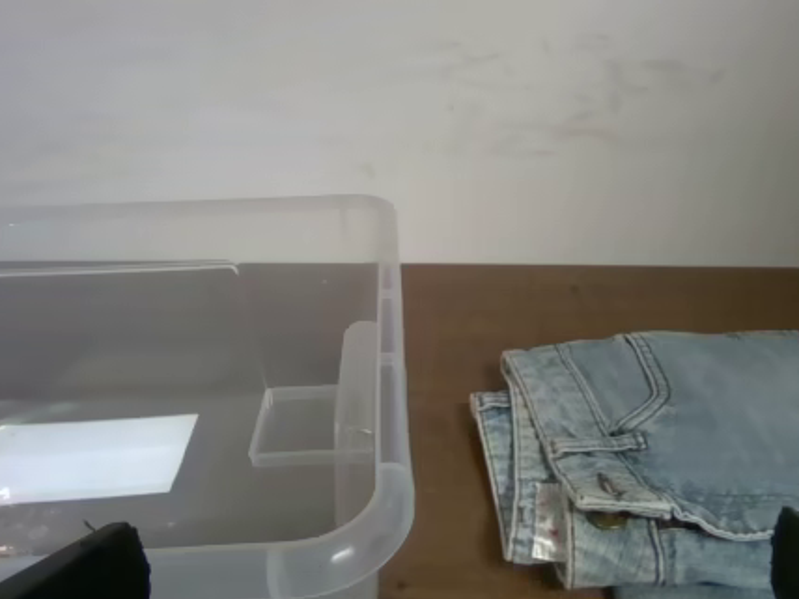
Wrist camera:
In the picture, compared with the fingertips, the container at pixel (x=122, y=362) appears higher.
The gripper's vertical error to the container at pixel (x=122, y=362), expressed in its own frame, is 114 millimeters down.
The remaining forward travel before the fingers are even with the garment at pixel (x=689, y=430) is 209 millimeters.
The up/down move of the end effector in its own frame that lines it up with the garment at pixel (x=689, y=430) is 115 millimeters down.
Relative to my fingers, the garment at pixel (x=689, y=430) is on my right.
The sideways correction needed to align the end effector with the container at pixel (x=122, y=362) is 210 millimeters to the left.
